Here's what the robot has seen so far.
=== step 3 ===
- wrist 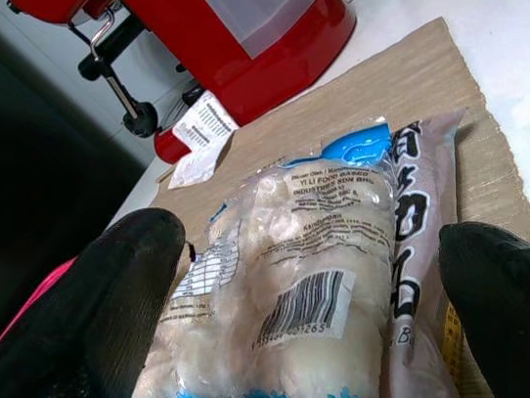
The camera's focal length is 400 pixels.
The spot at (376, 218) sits 0.124 m from the camera.
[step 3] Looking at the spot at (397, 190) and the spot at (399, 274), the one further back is the spot at (397, 190).
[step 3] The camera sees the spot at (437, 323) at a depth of 0.110 m.
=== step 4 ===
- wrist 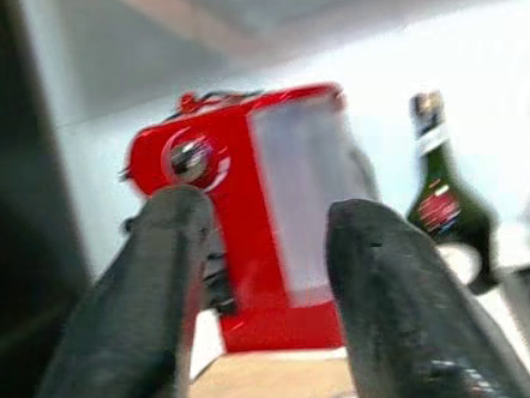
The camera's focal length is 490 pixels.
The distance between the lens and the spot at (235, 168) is 0.511 m.
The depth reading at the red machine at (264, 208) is 0.513 m.
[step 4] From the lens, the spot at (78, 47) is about 0.801 m away.
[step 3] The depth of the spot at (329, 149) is 0.163 m.
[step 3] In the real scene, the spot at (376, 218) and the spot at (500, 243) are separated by 0.048 m, point to point.
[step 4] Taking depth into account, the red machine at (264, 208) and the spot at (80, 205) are 0.484 m apart.
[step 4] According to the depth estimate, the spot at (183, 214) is 0.083 m from the camera.
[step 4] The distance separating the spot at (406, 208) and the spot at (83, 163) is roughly 0.553 m.
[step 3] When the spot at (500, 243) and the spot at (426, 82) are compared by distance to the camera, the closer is the spot at (500, 243).
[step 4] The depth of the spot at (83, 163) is 0.841 m.
